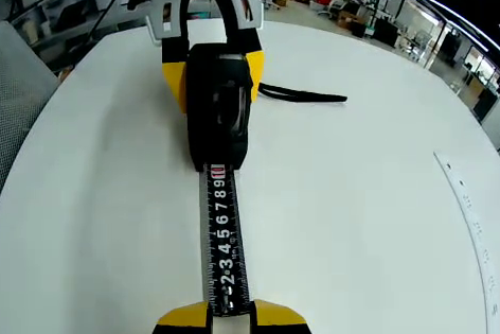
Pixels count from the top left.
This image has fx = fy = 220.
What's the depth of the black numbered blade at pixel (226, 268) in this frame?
13.0 centimetres
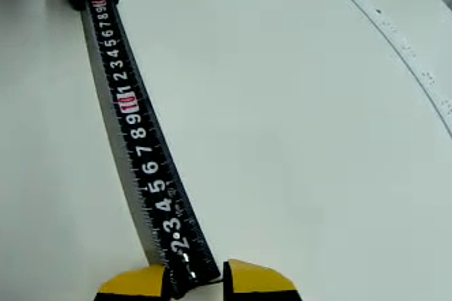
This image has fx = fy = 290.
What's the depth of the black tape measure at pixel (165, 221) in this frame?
12.4 centimetres
